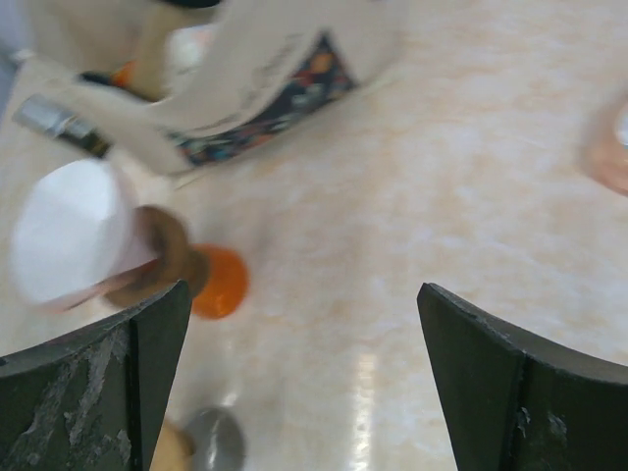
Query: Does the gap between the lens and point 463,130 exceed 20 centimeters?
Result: Yes
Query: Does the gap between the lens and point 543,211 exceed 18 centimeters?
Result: Yes
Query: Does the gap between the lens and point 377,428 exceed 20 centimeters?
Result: Yes
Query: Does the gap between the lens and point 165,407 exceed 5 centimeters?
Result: Yes
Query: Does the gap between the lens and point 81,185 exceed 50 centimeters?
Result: No
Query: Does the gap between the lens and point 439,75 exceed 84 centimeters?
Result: No
